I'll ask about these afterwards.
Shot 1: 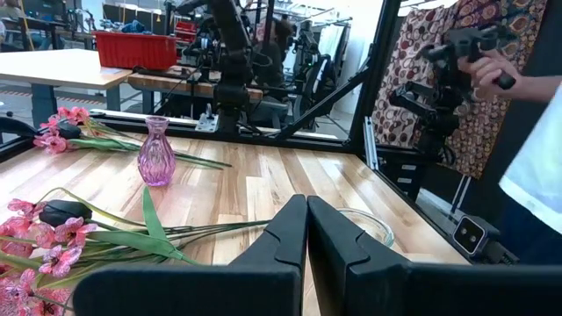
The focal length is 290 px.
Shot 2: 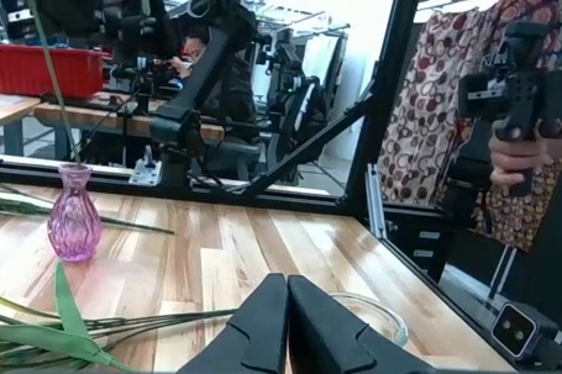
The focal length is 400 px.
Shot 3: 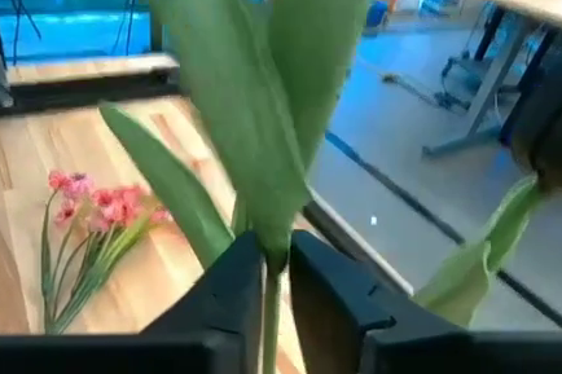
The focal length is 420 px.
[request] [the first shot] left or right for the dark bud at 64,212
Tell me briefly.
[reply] The dark bud at 64,212? left.
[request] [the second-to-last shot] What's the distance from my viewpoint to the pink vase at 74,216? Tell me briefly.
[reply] Maybe 465 millimeters.
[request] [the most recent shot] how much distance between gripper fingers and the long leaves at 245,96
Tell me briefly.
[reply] roughly 39 millimeters
